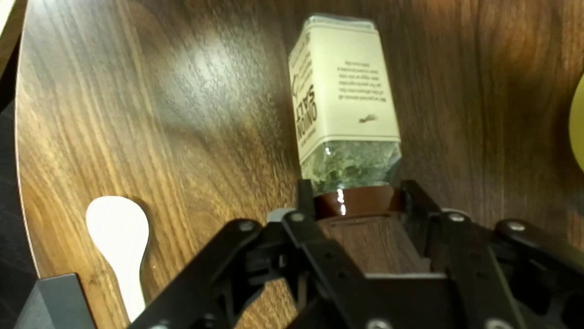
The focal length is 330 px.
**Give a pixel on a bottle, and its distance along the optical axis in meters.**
(349, 87), 0.16m

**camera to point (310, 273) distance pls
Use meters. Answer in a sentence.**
Point (310, 273) sits about 0.09m away.

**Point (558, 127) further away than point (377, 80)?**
Yep.

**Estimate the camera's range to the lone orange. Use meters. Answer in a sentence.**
I don't see any lone orange in this image.

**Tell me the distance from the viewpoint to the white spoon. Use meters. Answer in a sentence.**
That's 0.22m.

